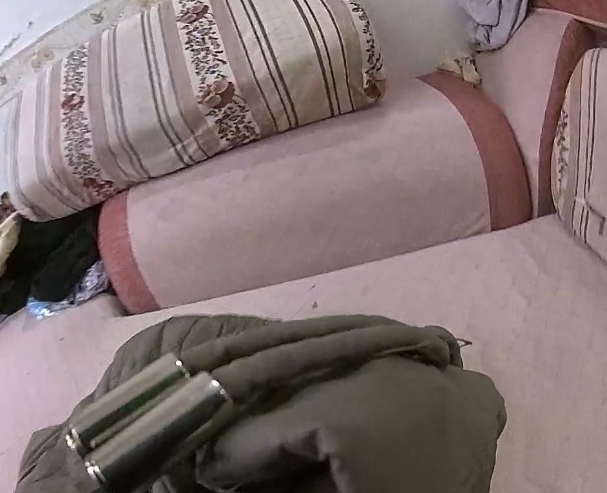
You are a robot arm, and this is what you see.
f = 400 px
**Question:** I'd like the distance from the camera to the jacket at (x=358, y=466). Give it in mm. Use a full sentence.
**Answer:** From the viewpoint of this photo, the jacket at (x=358, y=466) is 52 millimetres away.

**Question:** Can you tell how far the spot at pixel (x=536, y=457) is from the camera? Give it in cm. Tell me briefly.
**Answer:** The spot at pixel (x=536, y=457) sits 31.2 centimetres from the camera.

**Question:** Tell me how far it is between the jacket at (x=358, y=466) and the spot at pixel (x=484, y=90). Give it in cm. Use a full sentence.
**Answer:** In the real scene, the jacket at (x=358, y=466) and the spot at pixel (x=484, y=90) are separated by 86.8 centimetres, point to point.

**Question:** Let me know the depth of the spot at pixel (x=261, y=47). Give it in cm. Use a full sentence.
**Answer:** The range from the camera to the spot at pixel (x=261, y=47) is 59.7 centimetres.

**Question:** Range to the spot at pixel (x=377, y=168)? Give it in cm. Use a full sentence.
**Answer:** Measured from the camera, the spot at pixel (x=377, y=168) is 63.9 centimetres away.

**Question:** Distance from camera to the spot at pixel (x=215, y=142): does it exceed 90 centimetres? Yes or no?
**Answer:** No.

